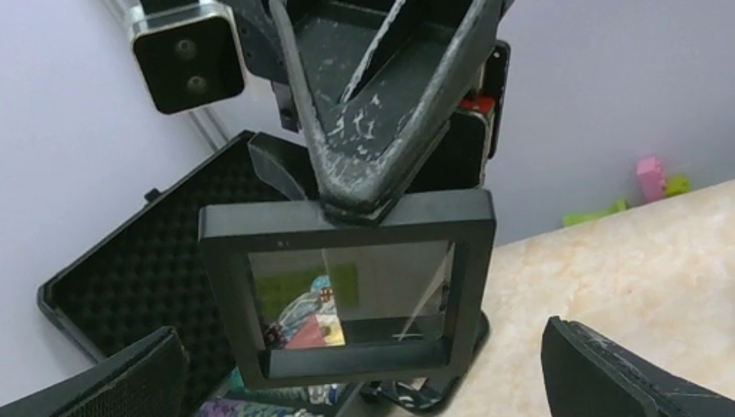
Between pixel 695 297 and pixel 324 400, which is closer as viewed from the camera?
pixel 695 297

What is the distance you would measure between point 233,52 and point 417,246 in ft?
0.52

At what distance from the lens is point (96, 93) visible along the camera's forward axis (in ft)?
2.46

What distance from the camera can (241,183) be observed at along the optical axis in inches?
30.41

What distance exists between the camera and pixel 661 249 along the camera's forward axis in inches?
22.70

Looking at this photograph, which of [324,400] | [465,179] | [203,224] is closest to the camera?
[203,224]

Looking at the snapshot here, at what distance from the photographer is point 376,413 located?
1.823ft

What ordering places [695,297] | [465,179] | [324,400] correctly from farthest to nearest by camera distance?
[324,400]
[695,297]
[465,179]

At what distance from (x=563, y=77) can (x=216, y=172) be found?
41.4cm

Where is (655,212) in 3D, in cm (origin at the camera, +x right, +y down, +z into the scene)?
(29.6, 0.4, 63.2)

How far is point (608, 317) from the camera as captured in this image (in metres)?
0.53

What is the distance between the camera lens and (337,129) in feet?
0.51

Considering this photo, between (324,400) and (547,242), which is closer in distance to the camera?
(324,400)

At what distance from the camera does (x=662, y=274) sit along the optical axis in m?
0.54

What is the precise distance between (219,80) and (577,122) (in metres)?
0.53

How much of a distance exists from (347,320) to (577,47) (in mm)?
581

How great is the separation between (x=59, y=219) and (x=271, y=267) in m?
0.60

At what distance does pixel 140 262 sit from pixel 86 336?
9.6 cm

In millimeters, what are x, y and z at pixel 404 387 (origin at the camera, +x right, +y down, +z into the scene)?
(33, 162, 545)

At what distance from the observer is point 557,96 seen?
0.70 metres

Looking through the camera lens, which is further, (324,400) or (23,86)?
(23,86)

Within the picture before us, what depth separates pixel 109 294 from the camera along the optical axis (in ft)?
2.08

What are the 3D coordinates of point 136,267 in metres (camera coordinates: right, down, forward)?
(-0.249, 0.064, 0.659)
